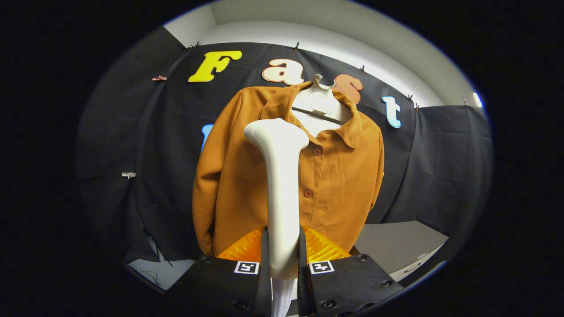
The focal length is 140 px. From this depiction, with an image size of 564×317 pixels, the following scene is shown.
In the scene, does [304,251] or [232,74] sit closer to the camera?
[304,251]

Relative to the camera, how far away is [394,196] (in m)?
0.808

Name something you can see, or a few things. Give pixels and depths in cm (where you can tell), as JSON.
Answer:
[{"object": "table", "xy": [397, 244]}, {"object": "hanger", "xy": [319, 94]}, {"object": "shirt", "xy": [339, 176], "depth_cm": 29.7}, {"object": "garment steamer", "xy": [280, 193], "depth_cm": 11.9}]

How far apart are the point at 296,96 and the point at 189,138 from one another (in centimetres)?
57.8

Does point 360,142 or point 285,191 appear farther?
point 360,142

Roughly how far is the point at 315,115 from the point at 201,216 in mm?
362

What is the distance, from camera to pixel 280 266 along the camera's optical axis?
0.093 m

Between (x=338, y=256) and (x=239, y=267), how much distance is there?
66 millimetres

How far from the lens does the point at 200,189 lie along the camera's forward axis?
251mm

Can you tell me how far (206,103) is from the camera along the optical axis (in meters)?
0.593

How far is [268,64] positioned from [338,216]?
0.898 m

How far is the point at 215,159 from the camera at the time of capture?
0.263m

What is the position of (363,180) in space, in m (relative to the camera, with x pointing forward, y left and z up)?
(0.302, -0.182, -0.042)

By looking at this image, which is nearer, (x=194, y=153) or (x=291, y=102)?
(x=291, y=102)

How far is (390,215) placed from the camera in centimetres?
80.0

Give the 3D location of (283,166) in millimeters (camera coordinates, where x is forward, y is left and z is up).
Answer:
(126, 2, -2)

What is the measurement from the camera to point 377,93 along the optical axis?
0.721 meters

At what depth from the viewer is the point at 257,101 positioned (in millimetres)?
284
